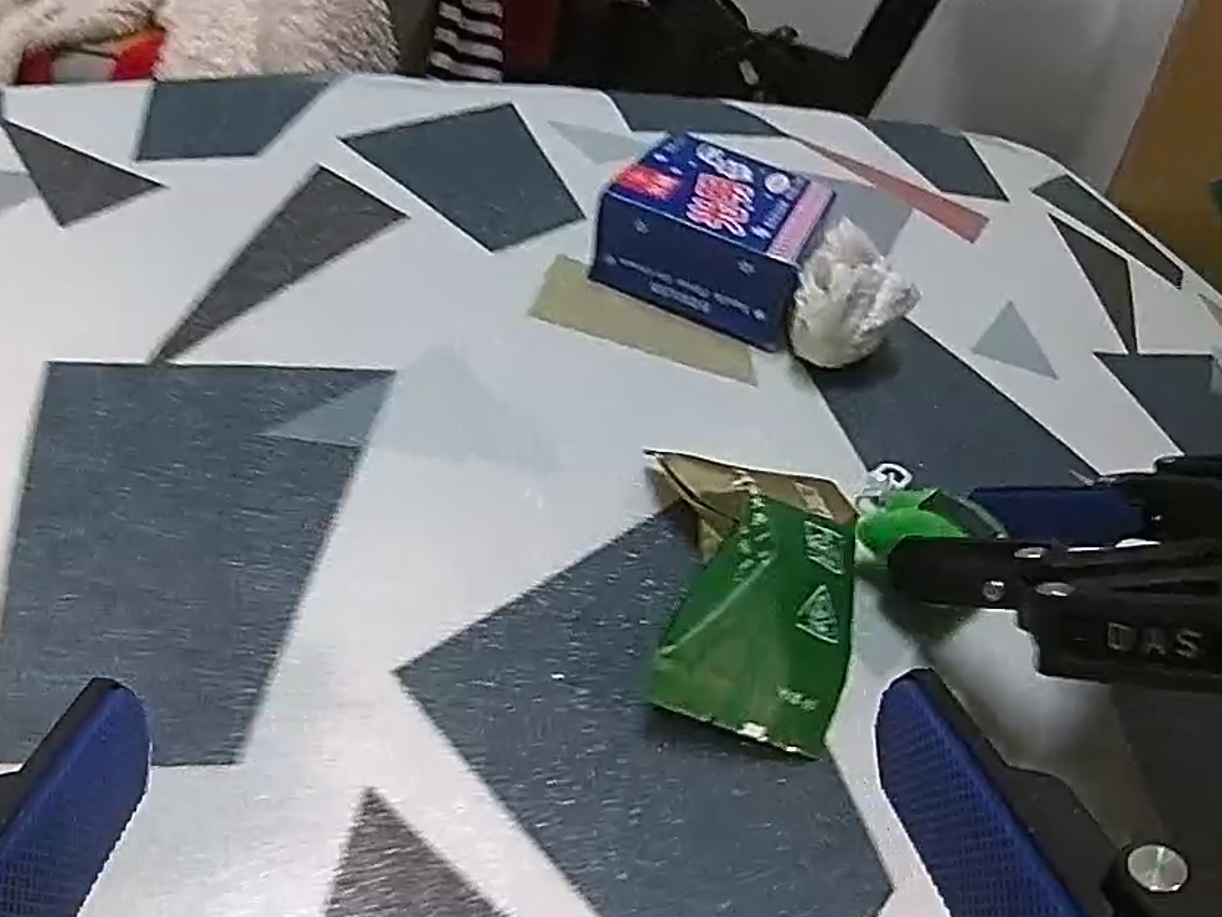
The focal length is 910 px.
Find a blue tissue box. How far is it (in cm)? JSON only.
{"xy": [703, 229], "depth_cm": 32.1}
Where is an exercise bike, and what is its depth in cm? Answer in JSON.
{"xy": [630, 37], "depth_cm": 106.4}
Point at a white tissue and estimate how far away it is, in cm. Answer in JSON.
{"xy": [850, 297], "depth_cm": 30.7}
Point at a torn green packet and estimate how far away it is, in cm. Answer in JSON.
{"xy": [760, 634], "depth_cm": 20.5}
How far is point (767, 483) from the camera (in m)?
0.241
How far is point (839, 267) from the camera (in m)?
0.306
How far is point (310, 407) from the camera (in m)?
0.279
